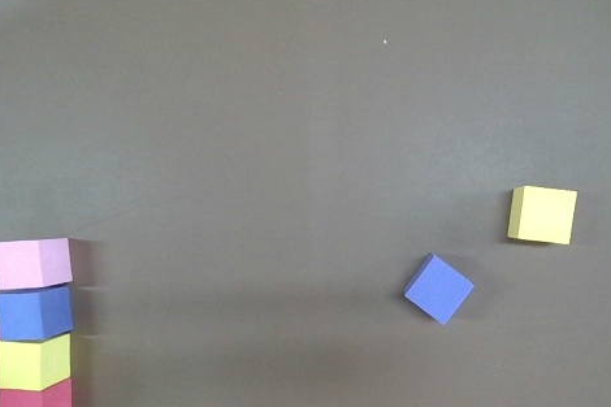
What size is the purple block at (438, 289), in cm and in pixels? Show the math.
True size ~ 6.4 cm
Endpoints: (416, 272), (459, 305)
Size in the image = sqrt((459 - 416)**2 + (305 - 272)**2) = 54 px
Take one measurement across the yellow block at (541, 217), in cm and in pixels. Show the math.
True size ~ 6.3 cm
Endpoints: (538, 241), (545, 187)
Size in the image = sqrt((545 - 538)**2 + (241 - 187)**2) = 54 px
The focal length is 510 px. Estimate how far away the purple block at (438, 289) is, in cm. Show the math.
Depth = focal length * true size / size in the image = 510 * 6.4 / 54 = 60.4 cm
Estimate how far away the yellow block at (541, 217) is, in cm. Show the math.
Depth = focal length * true size / size in the image = 510 * 6.3 / 54 = 59.5 cm
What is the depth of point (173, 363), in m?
0.688
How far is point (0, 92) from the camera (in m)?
0.666
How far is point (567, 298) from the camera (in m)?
0.647
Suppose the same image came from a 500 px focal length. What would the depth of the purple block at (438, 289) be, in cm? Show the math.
Depth = focal length * true size / size in the image = 500 * 6.4 / 54 = 59.3 cm
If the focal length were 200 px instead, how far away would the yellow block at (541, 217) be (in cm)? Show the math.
Depth = focal length * true size / size in the image = 200 * 6.3 / 54 = 23.3 cm
